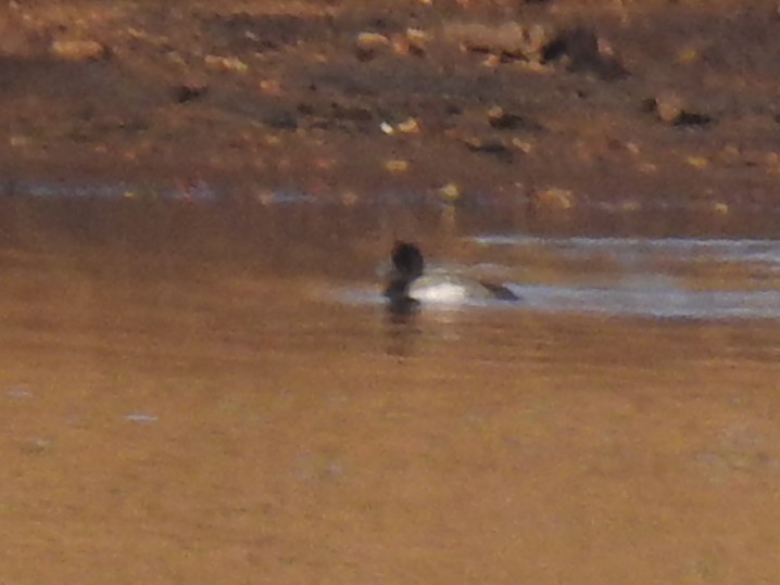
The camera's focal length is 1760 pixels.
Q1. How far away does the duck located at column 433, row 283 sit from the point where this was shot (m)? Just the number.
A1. 4.94

